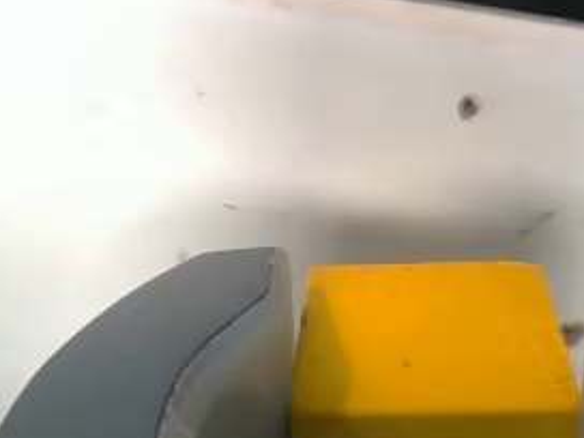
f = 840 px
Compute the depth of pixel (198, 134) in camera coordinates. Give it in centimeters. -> 20.3 cm.
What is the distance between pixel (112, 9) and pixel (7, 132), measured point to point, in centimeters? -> 4.0 cm.
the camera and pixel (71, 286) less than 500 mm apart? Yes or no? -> Yes.
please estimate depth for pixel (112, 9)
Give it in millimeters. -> 191 mm.
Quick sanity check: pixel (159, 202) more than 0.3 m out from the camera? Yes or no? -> No.
